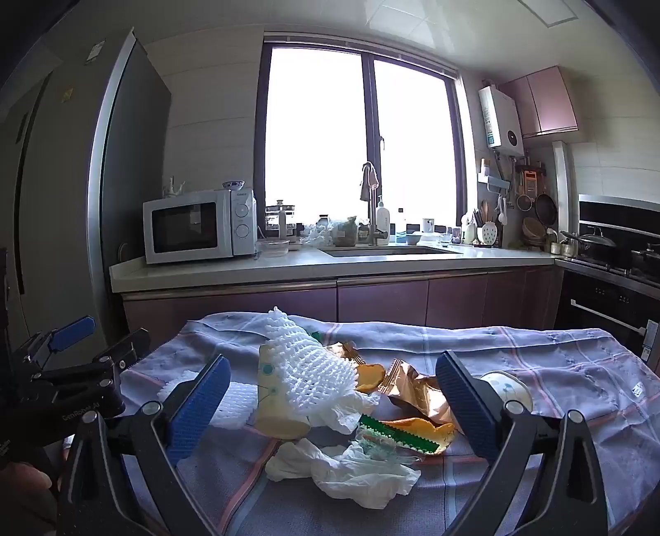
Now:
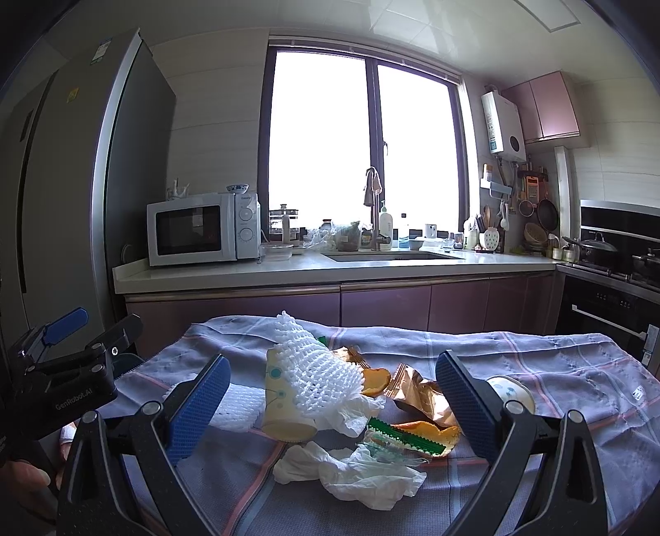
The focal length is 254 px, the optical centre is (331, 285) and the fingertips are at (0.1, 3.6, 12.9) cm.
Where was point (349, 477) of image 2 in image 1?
[341, 475]
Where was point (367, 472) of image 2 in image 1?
[359, 470]
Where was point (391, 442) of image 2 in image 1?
[383, 439]
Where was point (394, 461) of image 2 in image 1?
[388, 459]
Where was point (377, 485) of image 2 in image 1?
[370, 484]
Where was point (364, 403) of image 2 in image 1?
[357, 399]
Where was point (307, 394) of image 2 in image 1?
[298, 390]
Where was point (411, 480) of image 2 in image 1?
[404, 478]
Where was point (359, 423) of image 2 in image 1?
[352, 420]
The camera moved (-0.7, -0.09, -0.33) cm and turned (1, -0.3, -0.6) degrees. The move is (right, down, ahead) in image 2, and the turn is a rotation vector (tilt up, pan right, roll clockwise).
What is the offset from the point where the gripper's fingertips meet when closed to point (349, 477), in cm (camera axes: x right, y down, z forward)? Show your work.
In image 1: (341, 475)
Lens distortion: too large to triangulate
Depth ≈ 16.0 cm
Right of the camera ≈ 1.4 cm
Down from the camera ≈ 15.4 cm
Offset = (right, down, depth) − fingertips = (1.4, 15.4, 16.0) − (0.1, 3.6, 12.9) = (1.3, 11.8, 3.1) cm
Would closing now pinch that exact spot? no
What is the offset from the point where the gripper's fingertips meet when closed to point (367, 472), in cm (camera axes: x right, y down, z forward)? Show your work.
In image 1: (359, 470)
Lens distortion: too large to triangulate
Depth ≈ 16.2 cm
Right of the camera ≈ 2.9 cm
Down from the camera ≈ 15.1 cm
Offset = (right, down, depth) − fingertips = (2.9, 15.1, 16.2) − (0.1, 3.6, 12.9) = (2.8, 11.5, 3.3) cm
Would closing now pinch that exact spot? no
